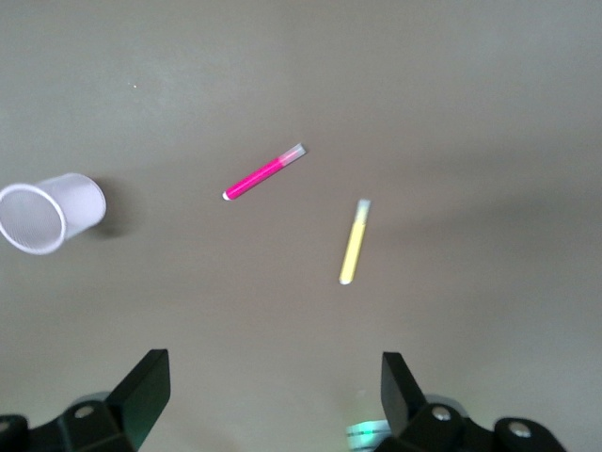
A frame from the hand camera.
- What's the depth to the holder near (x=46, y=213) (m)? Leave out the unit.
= 0.499
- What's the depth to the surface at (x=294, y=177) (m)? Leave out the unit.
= 0.520
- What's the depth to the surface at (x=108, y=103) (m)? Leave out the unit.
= 0.502
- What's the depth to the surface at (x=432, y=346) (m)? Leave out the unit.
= 0.595
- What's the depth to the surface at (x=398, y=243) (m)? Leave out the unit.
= 0.542
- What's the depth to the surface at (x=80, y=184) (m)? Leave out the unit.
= 0.514
